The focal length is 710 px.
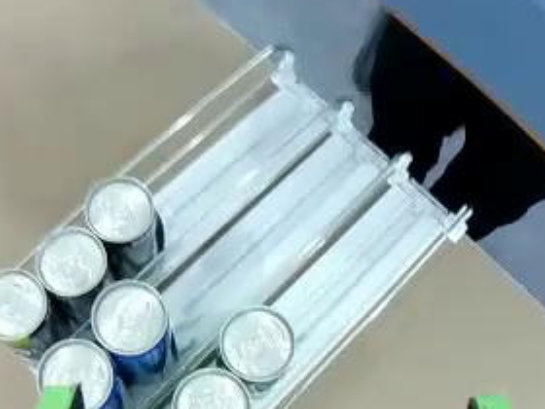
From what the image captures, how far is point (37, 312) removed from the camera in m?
0.468

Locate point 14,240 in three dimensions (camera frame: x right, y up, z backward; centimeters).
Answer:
(-23.9, -3.3, -61.9)

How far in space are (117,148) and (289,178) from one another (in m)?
0.167

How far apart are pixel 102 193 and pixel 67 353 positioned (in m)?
0.125

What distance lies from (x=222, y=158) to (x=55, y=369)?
0.930 feet

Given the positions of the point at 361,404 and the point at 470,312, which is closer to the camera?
the point at 361,404

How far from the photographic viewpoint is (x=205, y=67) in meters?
0.706

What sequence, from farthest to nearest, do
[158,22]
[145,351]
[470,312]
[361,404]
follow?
[158,22] → [470,312] → [361,404] → [145,351]

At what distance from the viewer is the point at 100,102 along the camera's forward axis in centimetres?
68.0

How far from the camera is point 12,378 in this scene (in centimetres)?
57.1

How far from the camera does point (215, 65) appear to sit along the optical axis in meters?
0.707

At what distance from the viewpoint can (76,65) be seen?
27.31 inches

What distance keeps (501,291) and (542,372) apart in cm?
8.8

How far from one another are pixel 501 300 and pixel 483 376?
76 mm

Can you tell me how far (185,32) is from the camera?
2.364ft

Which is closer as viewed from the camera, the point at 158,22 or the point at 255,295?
the point at 255,295

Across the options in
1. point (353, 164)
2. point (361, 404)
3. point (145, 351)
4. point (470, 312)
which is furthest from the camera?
point (353, 164)

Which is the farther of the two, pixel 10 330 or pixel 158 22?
pixel 158 22

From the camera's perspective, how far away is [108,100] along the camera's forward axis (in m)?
0.682

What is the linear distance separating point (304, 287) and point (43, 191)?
0.852ft

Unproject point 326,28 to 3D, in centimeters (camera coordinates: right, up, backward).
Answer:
(14.5, 47.4, -184.5)

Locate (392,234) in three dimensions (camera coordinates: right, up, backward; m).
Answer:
(0.112, -0.028, -0.647)

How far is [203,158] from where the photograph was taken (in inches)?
25.90
